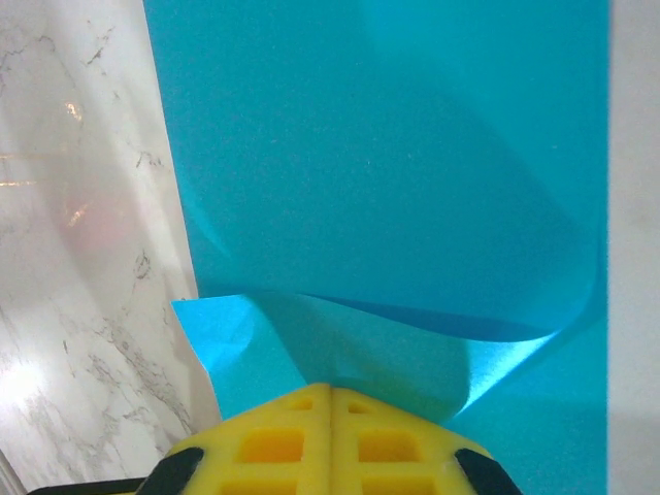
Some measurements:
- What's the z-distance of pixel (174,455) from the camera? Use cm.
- 6.2 cm
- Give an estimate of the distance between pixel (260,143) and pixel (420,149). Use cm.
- 4.0 cm
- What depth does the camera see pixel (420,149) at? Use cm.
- 6.8 cm
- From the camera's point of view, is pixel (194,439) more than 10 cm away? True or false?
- false
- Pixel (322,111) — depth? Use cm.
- 7.9 cm
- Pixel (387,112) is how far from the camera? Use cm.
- 7.1 cm
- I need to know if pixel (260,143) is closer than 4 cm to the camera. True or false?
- false
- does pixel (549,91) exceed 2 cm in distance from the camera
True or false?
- true
